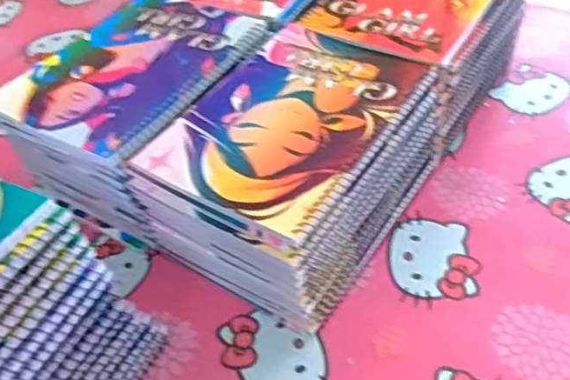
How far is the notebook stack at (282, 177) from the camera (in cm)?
50.3
